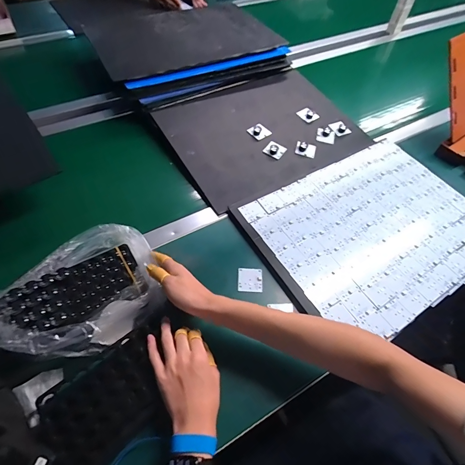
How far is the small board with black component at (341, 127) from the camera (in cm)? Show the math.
Opposite edges: (328, 124), (351, 132)
Real span ≈ 6.6 cm
Span in pixels = √((351 - 328)² + (132 - 124)²) = 24 px
Focal length ≈ 300 px
Depth = focal length × real span / span in pixels = 300 × 6.6 / 24 = 82.5 cm
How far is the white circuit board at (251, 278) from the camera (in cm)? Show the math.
Opposite edges: (237, 280), (262, 280)
Real span ≈ 4.8 cm
Span in pixels = 262 - 237 = 25 px
Depth = focal length × real span / span in pixels = 300 × 4.8 / 25 = 57.6 cm
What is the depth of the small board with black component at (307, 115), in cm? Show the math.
Opposite edges: (295, 113), (319, 117)
Real span ≈ 6.9 cm
Span in pixels = √((319 - 295)² + (117 - 113)²) = 24 px
Depth = focal length × real span / span in pixels = 300 × 6.9 / 24 = 86.2 cm
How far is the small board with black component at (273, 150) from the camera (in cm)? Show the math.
Opposite edges: (266, 146), (283, 155)
Real span ≈ 4.9 cm
Span in pixels = √((283 - 266)² + (155 - 146)²) = 19 px
Depth = focal length × real span / span in pixels = 300 × 4.9 / 19 = 77.4 cm
